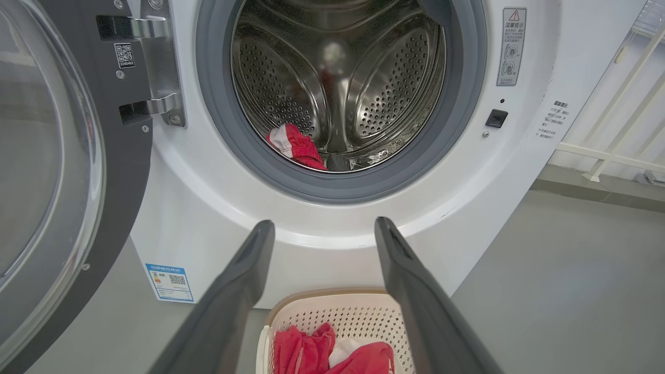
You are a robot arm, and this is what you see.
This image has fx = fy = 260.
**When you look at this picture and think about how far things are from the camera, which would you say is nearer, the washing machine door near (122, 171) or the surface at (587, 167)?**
When the washing machine door near (122, 171) and the surface at (587, 167) are compared by distance to the camera, the closer is the washing machine door near (122, 171).

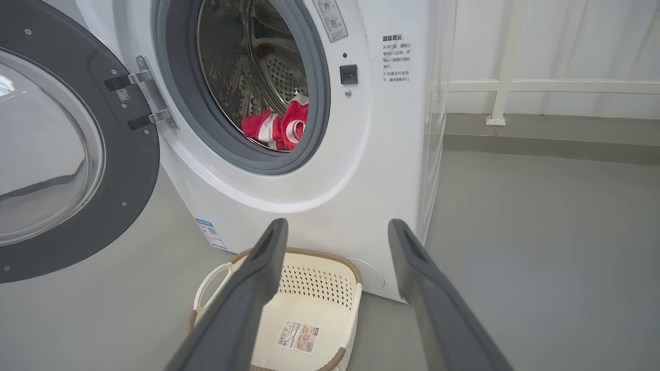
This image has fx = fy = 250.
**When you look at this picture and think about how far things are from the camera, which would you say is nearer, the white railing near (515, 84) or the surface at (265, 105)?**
When the white railing near (515, 84) and the surface at (265, 105) are compared by distance to the camera, the closer is the surface at (265, 105).

